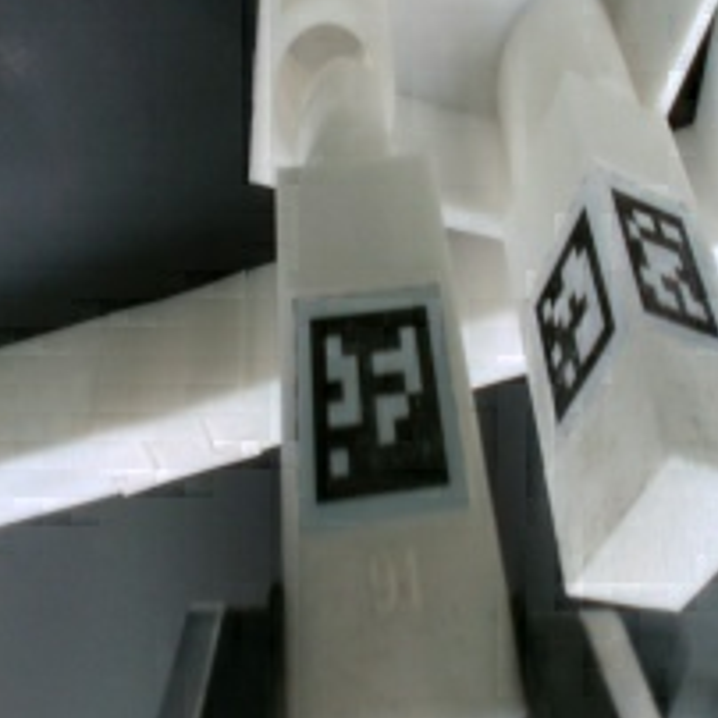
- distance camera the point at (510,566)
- about 31.6 cm
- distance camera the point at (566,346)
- about 12.6 cm
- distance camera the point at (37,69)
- about 15.7 cm
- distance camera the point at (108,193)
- about 17.9 cm
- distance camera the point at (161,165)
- about 17.5 cm
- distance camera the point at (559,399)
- about 12.6 cm
